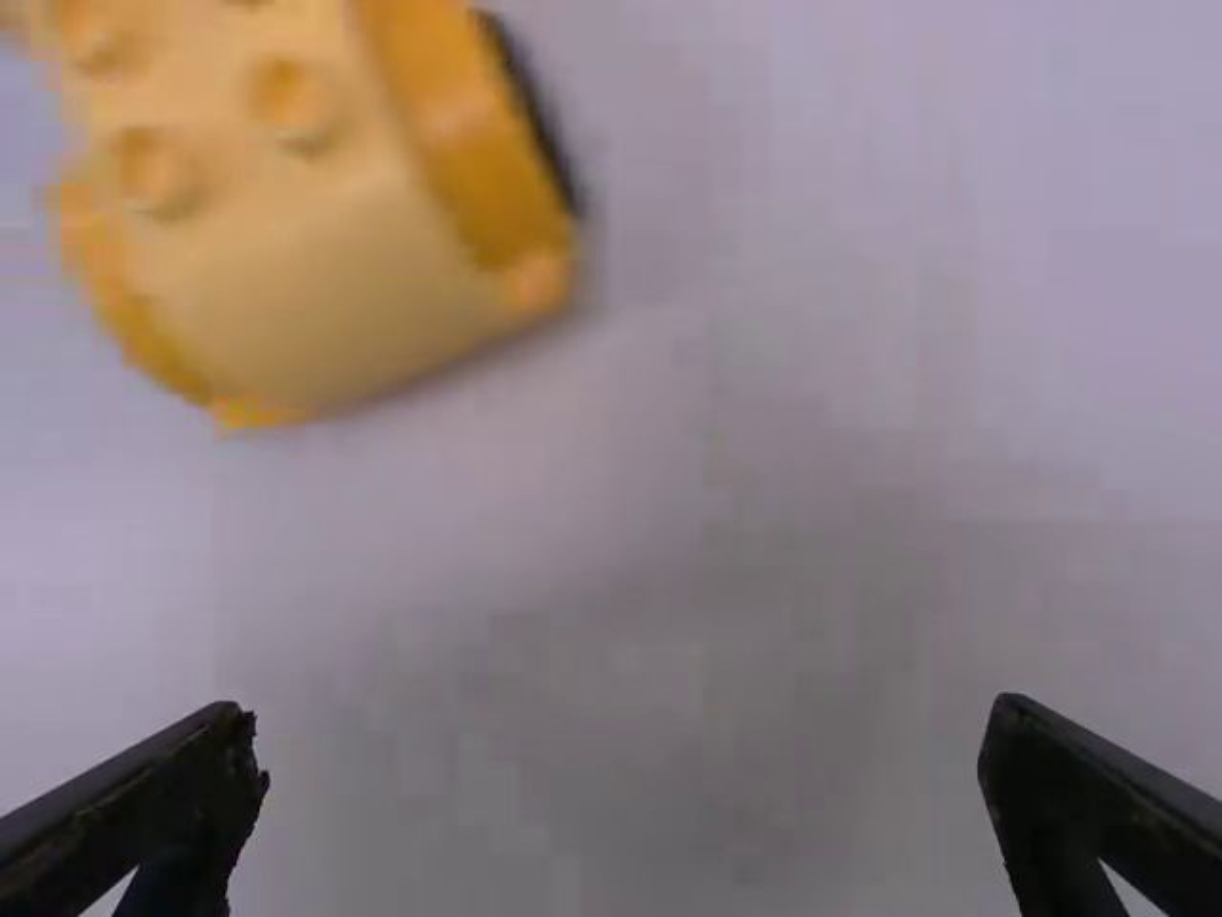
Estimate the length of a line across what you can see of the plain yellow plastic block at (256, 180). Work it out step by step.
Real span ≈ 5.0 cm
Opposite edges: (61, 234), (521, 109)
Apparent span = √((521 − 61)² + (234 − 109)²) = 477 px
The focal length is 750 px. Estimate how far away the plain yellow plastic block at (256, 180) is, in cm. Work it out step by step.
Distance from the camera = focal length × real span ÷ apparent span = 750 × 5.0 ÷ 477 = 7.9 cm
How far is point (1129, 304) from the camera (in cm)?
10.7
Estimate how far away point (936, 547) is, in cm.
11.2
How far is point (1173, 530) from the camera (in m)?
0.11
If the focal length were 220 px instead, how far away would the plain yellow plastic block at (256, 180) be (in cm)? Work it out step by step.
Distance from the camera = focal length × real span ÷ apparent span = 220 × 5.0 ÷ 477 = 2.3 cm
